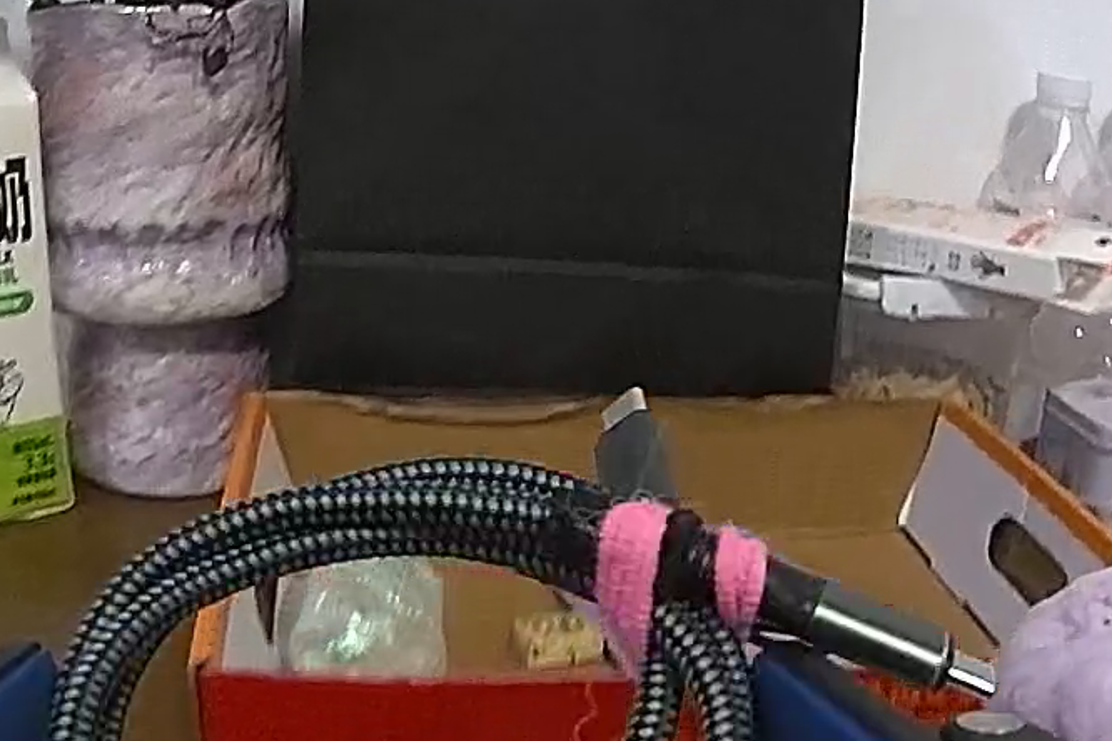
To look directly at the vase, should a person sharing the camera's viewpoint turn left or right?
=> Left.
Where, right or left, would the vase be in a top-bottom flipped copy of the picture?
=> Left.
